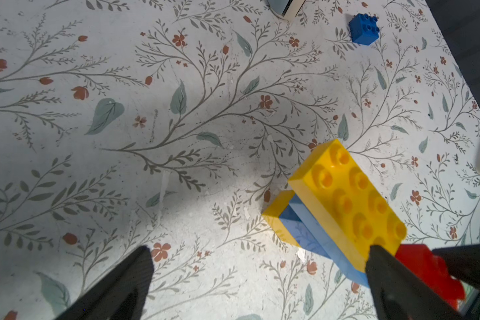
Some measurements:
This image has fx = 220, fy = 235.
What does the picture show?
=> Toy building bricks in yellow and blue sit on a pale surface with a leafy floral pattern, with dark gripper parts at the edges.
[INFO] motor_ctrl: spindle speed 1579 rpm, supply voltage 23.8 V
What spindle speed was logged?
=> The logged spindle speed was 1579 rpm.
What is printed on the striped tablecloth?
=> The cloth isn't striped; it has a floral pattern of vines, leaves and small flowers.
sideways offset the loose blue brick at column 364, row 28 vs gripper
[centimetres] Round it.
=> right: 15 cm
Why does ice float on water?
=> Ice floats because it is less dense than liquid water.
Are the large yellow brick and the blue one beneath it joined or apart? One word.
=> Joined
